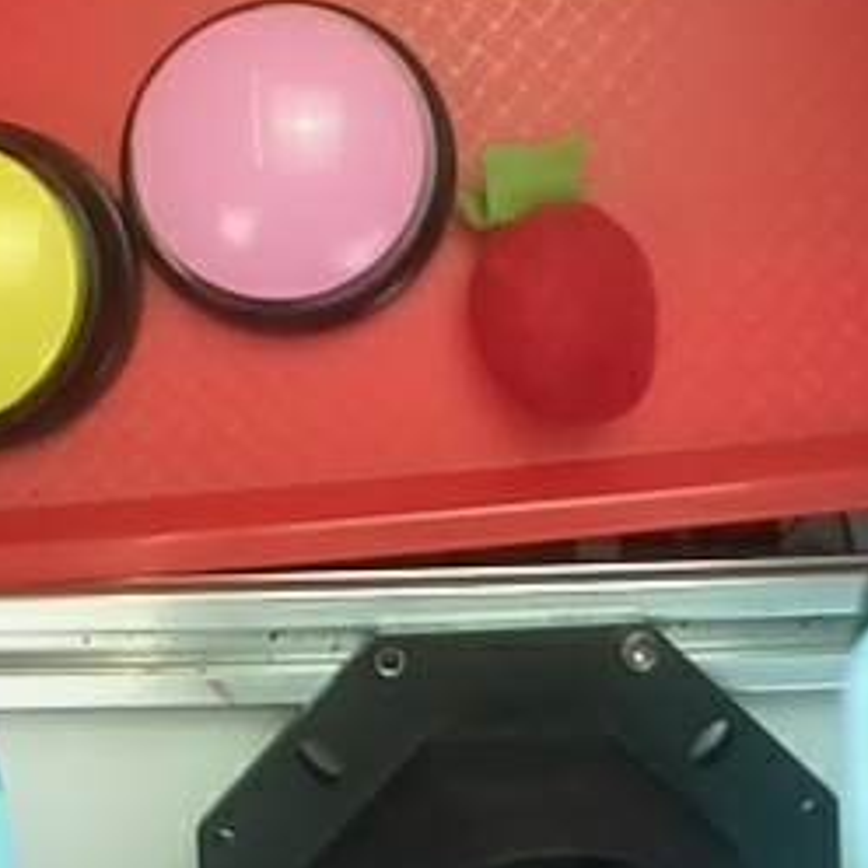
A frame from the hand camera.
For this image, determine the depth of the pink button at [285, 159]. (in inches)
approx. 11.0 in

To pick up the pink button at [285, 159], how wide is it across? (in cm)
approx. 8.1 cm

